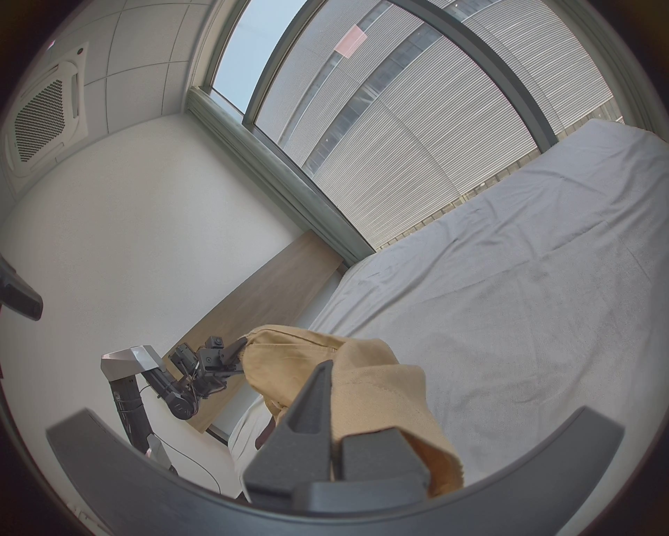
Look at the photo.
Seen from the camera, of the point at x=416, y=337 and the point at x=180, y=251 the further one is the point at x=180, y=251.
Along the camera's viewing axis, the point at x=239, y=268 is 109.7 cm out.
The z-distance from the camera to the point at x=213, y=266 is 100.5 cm.
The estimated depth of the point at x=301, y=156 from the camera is 130.0 cm.
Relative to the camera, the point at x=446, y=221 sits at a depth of 80.7 cm.
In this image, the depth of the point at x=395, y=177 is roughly 105.4 cm.
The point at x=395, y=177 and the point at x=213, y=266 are 128.1 cm apart.
